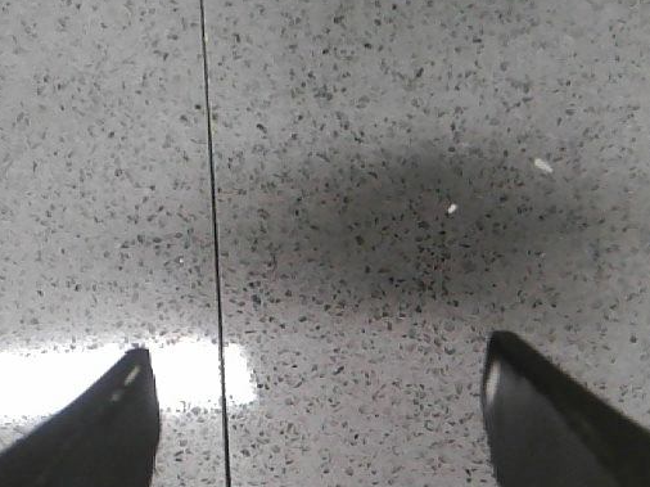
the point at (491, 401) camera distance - 4.4 inches
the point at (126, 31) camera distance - 8.9 inches
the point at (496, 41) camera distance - 9.3 inches
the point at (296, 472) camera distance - 9.3 inches
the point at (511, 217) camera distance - 9.4 inches
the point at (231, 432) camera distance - 9.2 inches
